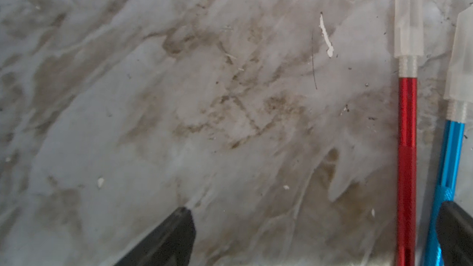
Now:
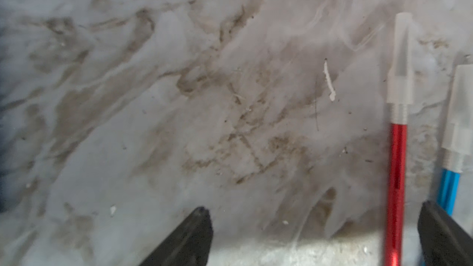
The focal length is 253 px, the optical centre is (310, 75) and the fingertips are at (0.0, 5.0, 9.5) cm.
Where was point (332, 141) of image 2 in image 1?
[333, 99]
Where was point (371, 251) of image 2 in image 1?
[380, 214]
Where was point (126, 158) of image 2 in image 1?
[112, 125]
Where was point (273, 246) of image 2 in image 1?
[274, 212]
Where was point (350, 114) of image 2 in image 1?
[350, 70]
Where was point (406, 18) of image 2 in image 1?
out of view
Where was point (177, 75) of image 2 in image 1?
[162, 36]
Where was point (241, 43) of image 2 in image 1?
out of view
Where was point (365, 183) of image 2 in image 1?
[369, 142]
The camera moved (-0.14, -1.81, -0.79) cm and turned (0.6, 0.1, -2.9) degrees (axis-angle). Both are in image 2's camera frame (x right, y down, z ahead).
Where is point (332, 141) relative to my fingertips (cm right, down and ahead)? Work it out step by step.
Same point in image 1: (333, 99)
Lens distortion: small
Corrected for the turn = (333, 99) rotated by (-0.6, -0.1, 2.9) degrees = (331, 103)
Shift in y = 103 − 141 = -38 px
Pixels from centre = 103 − 75 = 28 px
Depth = (focal length × move down − pixels from centre × move ahead) ÷ shift = (253 × (-1.81) − 28 × (-0.79)) ÷ (-38) = (-457.93 − (-22.12)) ÷ (-38) = -435.81 ÷ (-38) = 11.5 cm
Right of the camera ≈ 1.0 cm
Down from the camera ≈ 2.8 cm
Offset = (right, down, depth) − fingertips = (1.0, 2.8, 11.5) − (0.0, 5.0, 9.5) = (1.0, -2.2, 2.0) cm
Is that point where the fingertips would close? no
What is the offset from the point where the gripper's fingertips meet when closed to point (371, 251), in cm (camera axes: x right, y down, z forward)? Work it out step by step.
Same point in image 1: (380, 214)
Lens distortion: small
Corrected for the turn = (380, 214) rotated by (-0.6, -0.1, 2.9) degrees = (373, 221)
Shift in y = 221 − 251 = -30 px
Pixels from centre = 221 − 75 = 146 px
Depth = (focal length × move down − pixels from centre × move ahead) ÷ shift = (253 × (-1.81) − 146 × (-0.79)) ÷ (-30) = (-457.93 − (-115.34)) ÷ (-30) = -342.59 ÷ (-30) = 11.4 cm
Right of the camera ≈ 2.8 cm
Down from the camera ≈ 7.5 cm
Offset = (right, down, depth) − fingertips = (2.8, 7.5, 11.4) − (0.0, 5.0, 9.5) = (2.8, 2.5, 1.9) cm
Is that point where the fingertips would close? no
